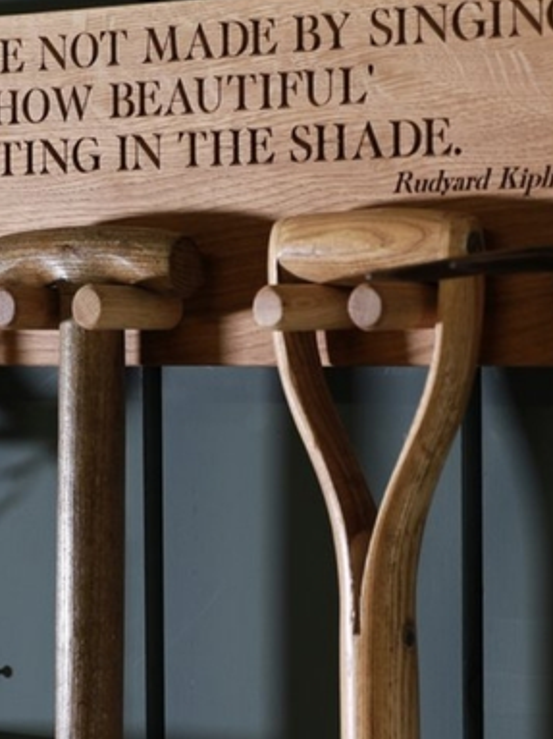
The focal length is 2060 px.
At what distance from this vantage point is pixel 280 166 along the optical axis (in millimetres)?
1156

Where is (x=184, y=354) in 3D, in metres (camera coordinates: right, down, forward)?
(-0.05, -0.01, 1.18)

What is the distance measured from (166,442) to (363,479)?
0.16m

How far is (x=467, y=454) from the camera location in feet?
3.74

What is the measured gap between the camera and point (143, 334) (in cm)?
118

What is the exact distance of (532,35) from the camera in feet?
3.61

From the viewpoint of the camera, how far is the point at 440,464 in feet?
3.47

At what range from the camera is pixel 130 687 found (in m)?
1.22

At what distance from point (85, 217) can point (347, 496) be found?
242mm

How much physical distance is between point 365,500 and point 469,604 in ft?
0.31

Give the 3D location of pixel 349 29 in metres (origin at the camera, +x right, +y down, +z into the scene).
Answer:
(0.04, -0.19, 1.14)

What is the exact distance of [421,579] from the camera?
3.78ft

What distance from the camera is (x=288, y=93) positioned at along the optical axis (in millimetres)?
1153

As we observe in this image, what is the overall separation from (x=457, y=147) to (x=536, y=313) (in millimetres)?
101

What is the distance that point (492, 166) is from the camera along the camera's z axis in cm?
111

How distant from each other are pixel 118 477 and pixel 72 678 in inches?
4.5

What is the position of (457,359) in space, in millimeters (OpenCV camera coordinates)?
(93, -5, 1062)

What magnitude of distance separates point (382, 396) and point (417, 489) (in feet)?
0.39
